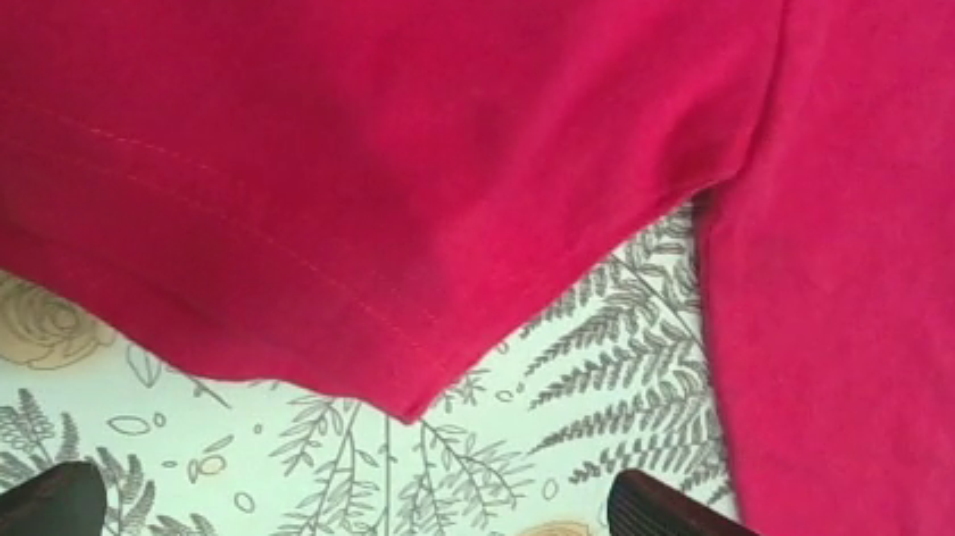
To be in line with the pink-red fabric seen at (x=310, y=98), the fingertips should slide 0.6 centimeters to the left.
Ignoring sideways offset, the pink-red fabric seen at (x=310, y=98) is ahead of the fingertips along the tool axis by 4.6 centimeters.
